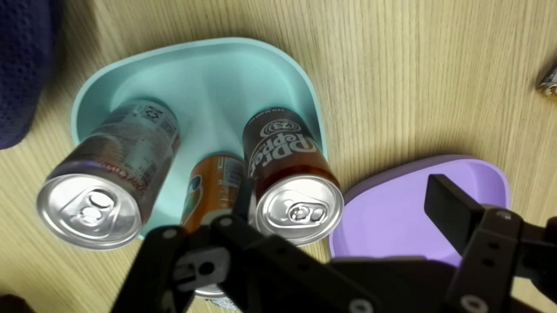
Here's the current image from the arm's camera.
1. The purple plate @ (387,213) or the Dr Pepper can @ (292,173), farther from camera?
purple plate
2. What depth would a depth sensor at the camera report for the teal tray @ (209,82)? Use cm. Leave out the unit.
25.8
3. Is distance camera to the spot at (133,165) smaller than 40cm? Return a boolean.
True
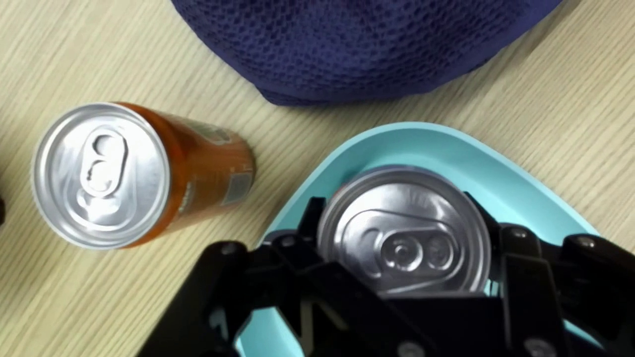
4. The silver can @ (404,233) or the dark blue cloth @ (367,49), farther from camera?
dark blue cloth
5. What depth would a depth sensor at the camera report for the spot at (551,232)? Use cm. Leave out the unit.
21.8
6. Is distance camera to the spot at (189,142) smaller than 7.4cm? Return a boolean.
False
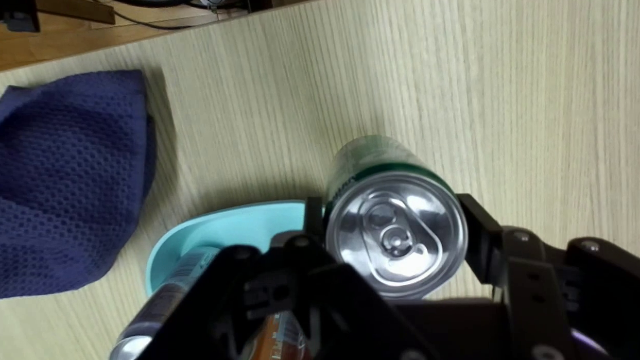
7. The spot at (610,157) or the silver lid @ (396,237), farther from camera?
spot at (610,157)
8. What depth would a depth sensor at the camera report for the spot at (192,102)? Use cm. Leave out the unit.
29.3
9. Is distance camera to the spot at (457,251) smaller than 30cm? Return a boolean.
True
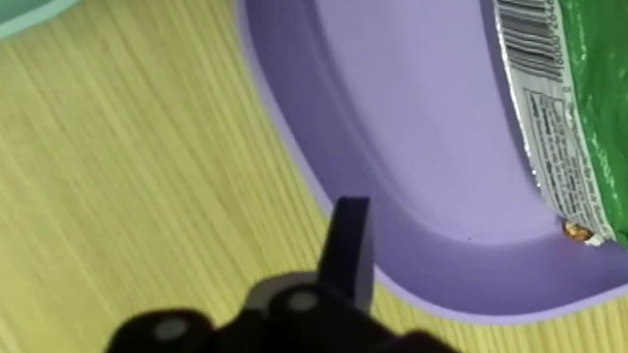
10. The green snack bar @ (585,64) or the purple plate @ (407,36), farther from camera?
purple plate
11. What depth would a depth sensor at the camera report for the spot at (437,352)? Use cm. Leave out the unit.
9.6
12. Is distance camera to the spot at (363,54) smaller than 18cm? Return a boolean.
False
